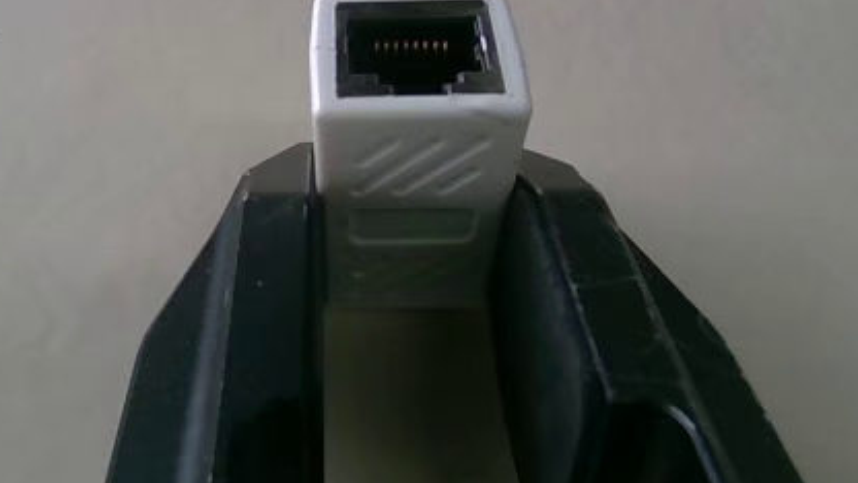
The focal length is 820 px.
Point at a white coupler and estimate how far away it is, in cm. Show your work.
Pixel: (415, 116)
Edges: (314, 149), (520, 149)
Size in pixels = 520 - 314 = 206 px
Actual size: about 2.0 cm
Distance from the camera = focal length * actual size / size in pixels = 820 * 2.0 / 206 = 8.0 cm
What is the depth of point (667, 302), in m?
0.066
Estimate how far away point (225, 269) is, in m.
0.071
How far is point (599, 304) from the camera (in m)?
0.065
